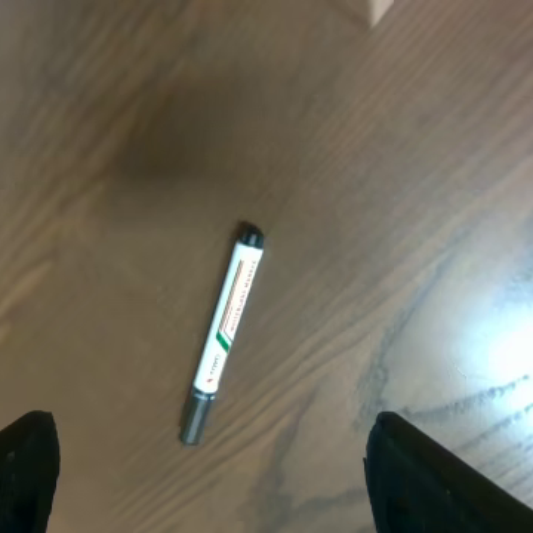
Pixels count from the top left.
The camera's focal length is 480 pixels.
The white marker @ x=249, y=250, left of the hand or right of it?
Right
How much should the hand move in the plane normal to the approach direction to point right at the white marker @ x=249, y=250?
Right: 23 mm / down: 37 mm
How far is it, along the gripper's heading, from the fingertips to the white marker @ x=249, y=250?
172 mm
